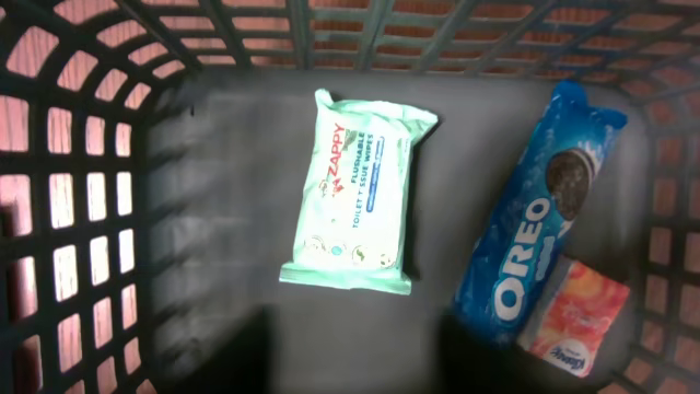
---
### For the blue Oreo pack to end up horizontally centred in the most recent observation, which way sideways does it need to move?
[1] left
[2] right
1

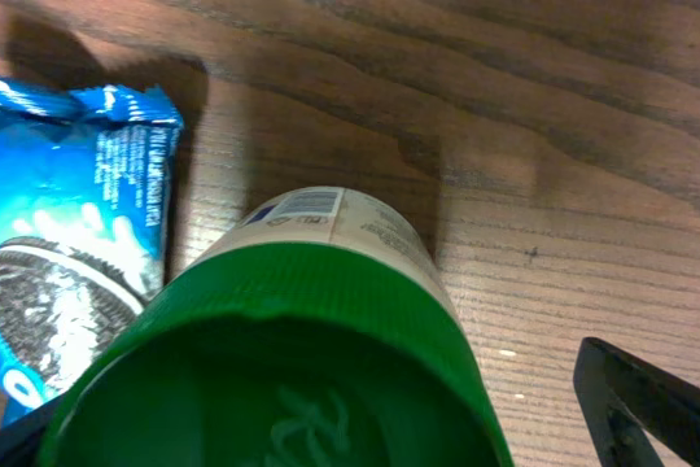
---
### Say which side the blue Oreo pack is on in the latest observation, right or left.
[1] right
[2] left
2

